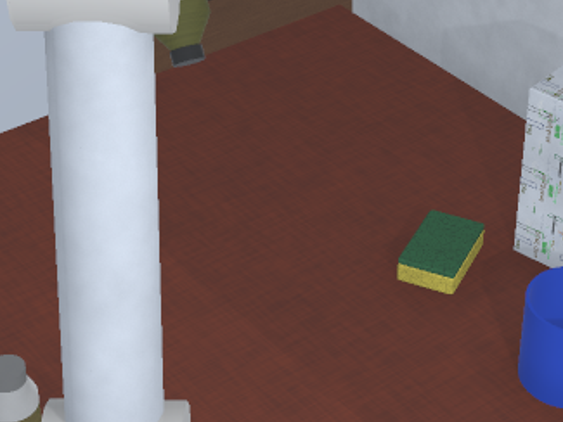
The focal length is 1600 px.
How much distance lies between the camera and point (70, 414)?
1090mm

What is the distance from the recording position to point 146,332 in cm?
106.2

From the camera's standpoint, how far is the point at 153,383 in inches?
42.54

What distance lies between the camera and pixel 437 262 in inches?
58.24

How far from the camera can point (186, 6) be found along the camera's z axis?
141.5cm

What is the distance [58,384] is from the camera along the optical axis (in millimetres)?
1390

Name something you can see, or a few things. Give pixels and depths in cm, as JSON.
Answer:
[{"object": "sponge", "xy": [440, 251], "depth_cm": 149.2}, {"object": "bottle", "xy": [11, 415], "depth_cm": 127.0}]
